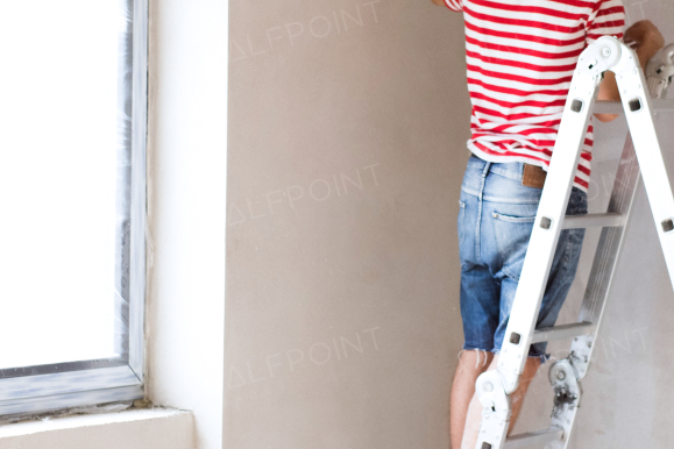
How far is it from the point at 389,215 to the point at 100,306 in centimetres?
77

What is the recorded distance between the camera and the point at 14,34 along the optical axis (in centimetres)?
283

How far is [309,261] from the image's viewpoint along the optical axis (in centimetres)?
308

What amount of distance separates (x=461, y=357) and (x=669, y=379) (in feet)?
2.26

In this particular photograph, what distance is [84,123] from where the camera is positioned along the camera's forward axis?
295 cm

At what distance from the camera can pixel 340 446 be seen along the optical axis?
319 centimetres

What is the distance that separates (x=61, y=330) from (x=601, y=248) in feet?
4.16

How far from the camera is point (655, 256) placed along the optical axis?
321cm

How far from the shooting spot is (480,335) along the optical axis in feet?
9.31

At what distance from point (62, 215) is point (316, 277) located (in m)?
0.63

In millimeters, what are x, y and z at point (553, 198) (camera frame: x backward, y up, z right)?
(-2520, 54, 449)

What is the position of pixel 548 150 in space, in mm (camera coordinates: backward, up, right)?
(-2671, 162, 467)

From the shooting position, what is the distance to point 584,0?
2627 millimetres

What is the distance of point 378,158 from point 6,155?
93 cm

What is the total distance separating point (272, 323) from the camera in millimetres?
3011

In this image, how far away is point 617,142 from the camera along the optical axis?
3297mm

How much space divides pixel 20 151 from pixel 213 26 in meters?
0.52

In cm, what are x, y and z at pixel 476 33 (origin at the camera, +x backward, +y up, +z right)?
(-276, 44, 32)
